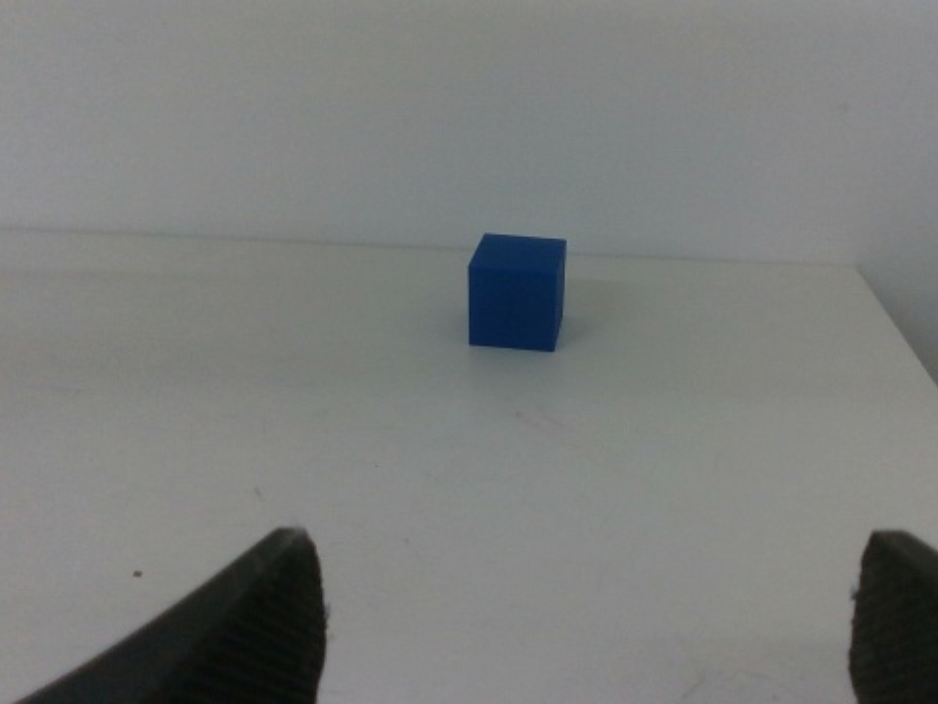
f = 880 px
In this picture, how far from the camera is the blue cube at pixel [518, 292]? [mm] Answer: 489 mm from the camera.
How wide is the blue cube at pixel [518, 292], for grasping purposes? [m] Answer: It measures about 0.053 m.
